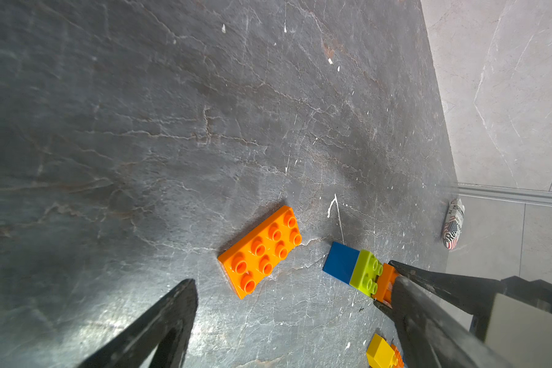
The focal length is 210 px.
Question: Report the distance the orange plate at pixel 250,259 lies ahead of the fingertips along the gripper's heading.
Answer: 1.6 inches

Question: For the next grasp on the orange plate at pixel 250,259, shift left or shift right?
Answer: left

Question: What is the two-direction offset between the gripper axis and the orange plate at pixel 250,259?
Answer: 1.2 inches left; 1.0 inches down

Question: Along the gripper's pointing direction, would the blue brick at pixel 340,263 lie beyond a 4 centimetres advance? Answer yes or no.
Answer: yes

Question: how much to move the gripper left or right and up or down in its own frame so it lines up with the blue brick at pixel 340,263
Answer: 1.9 inches right; 3.1 inches down

